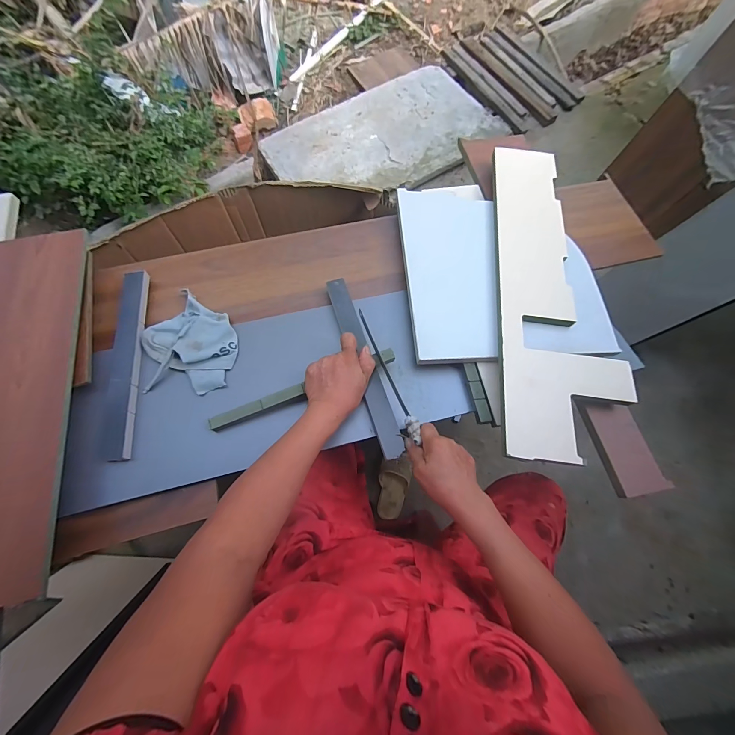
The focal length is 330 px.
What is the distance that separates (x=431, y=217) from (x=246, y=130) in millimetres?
1418

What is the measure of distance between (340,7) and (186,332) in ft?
7.385

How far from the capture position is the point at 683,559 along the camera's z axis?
0.941 metres

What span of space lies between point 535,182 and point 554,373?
15.54 inches

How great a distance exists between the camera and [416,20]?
1.863 metres

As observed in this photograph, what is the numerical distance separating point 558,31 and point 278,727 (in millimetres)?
2890

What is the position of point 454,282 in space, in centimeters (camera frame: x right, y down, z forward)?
(15.0, -14.6, 57.0)

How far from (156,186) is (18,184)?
0.474 metres

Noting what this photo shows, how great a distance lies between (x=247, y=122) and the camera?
155.6cm

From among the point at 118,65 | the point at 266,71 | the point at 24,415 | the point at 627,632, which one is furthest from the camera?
the point at 266,71

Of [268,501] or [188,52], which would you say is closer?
[268,501]

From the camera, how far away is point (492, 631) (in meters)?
0.254

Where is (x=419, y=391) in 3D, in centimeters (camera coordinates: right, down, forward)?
(8.2, 3.7, 52.2)

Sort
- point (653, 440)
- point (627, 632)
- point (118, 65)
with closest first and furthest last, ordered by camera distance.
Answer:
point (627, 632) → point (653, 440) → point (118, 65)

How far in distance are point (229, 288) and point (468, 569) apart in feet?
1.922

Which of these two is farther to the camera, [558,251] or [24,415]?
[558,251]

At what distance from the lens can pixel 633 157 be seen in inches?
48.74

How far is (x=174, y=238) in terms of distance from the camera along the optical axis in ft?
2.290

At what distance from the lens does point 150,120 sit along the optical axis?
131.1 cm

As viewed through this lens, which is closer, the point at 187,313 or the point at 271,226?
the point at 187,313

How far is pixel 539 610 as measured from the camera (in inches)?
12.23

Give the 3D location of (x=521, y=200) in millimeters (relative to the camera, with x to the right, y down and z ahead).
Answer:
(281, -305, 607)

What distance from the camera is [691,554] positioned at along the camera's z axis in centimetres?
95.3
